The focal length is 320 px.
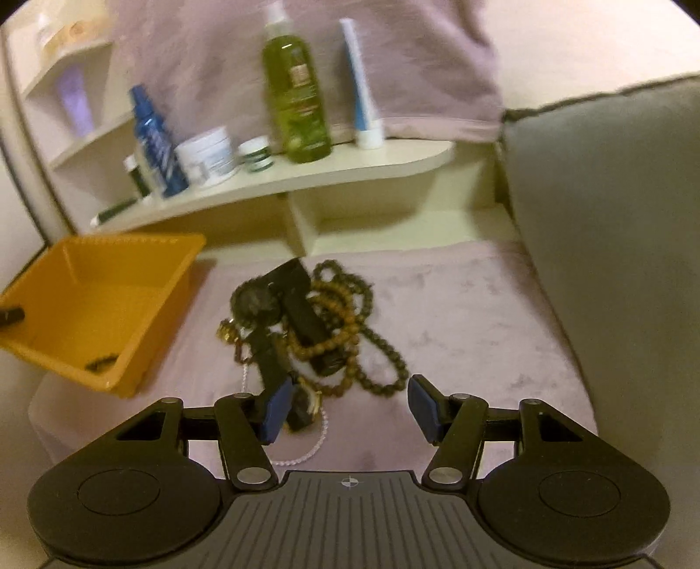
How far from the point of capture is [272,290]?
27.6cm

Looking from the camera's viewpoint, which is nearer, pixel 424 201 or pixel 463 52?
pixel 463 52

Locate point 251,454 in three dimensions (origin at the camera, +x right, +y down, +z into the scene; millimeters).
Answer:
(-20, 32, 63)

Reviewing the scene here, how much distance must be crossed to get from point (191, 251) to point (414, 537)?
1.133 feet

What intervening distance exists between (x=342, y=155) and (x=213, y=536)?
324 mm

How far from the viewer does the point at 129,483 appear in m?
0.045

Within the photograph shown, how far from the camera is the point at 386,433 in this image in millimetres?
196

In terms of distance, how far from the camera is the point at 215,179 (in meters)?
0.323

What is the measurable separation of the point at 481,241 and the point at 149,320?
327 mm

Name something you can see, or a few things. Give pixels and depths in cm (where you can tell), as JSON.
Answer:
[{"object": "blue spray bottle", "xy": [155, 140], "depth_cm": 30.0}, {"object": "cream shelf", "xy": [280, 184], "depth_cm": 29.1}, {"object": "white pearl strand", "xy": [308, 455]}, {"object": "grey cushion", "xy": [613, 245], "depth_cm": 15.1}, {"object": "dark bead bracelet", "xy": [102, 362]}, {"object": "white jar", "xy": [208, 156], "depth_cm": 30.5}]

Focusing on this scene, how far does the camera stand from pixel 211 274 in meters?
0.370

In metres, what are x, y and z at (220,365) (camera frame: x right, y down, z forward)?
(-0.108, 0.054, 0.262)

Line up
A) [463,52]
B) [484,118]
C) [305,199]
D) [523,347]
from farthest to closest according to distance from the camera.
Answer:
[305,199] > [484,118] > [463,52] > [523,347]

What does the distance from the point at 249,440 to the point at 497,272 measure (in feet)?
0.885

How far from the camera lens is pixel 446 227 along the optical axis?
0.359 meters

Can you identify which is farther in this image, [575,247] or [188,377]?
[188,377]

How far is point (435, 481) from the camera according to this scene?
0.178 feet

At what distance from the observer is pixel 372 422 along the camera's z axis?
7.99 inches
